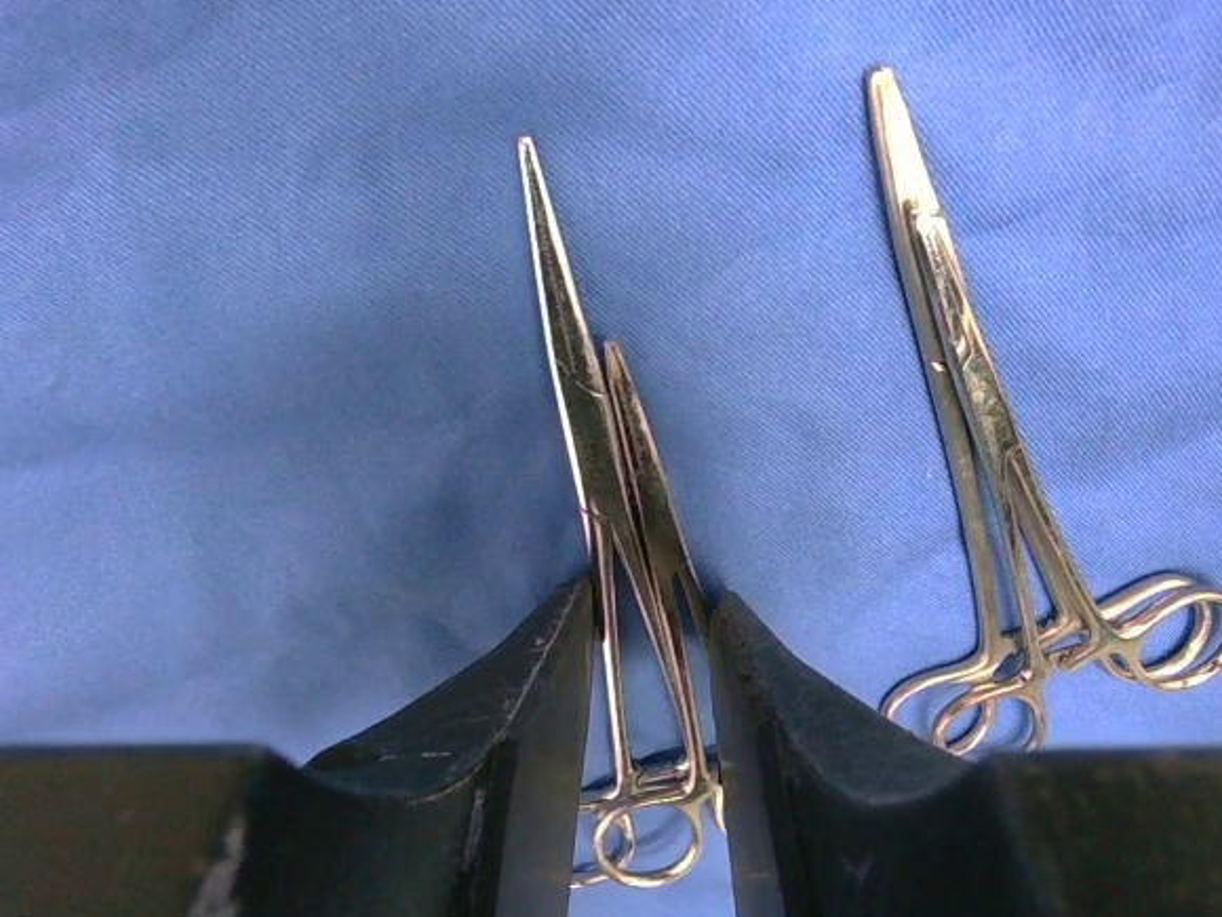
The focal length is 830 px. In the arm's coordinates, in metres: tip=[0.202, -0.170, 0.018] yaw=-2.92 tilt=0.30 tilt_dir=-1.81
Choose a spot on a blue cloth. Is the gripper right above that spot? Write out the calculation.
Blue cloth: at (287, 485)
Going straight down, the gripper lands at: (648, 601)
Error right in the picture ≈ -0.056 m
Error up in the picture ≈ 0.031 m
Picture right, in the arm's axes = (cos(yaw), sin(yaw)) = (cos(-2.92), sin(-2.92)) = (-0.976, -0.220)
Picture up, in the arm's axes = (-sin(yaw), cos(yaw)) = (0.220, -0.976)
Move = error right × picture right + error up × picture up = -0.056 × (-0.976, -0.220) + 0.031 × (0.220, -0.976) = (0.061, -0.018) m
Goal = tip + move = (0.202, -0.170) + (0.061, -0.018) = (0.263, -0.188) m
Distance to move = √(0.061² + (-0.018)²) = 0.064 m
Lined up (within 0.02 m)? 0.064 ≥ 0.02, so no
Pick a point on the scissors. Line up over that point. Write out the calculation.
Scissors: at (1107, 633)
Going straight down, the gripper lands at: (648, 601)
Error right in the picture ≈ 0.088 m
Error up in the picture ≈ -0.012 m
Picture right, in the arm's axes = (cos(yaw), sin(yaw)) = (cos(-2.92), sin(-2.92)) = (-0.976, -0.220)
Picture up, in the arm's axes = (-sin(yaw), cos(yaw)) = (0.220, -0.976)
Move = error right × picture right + error up × picture up = 0.088 × (-0.976, -0.220) + (-0.012) × (0.220, -0.976) = (-0.089, -0.008) m
Goal = tip + move = (0.202, -0.170) + (-0.089, -0.008) = (0.113, -0.178) m
Distance to move = √((-0.089)² + (-0.008)²) = 0.089 m
Lined up to begin with (within 0.02 m)? 0.089 ≥ 0.02, so no
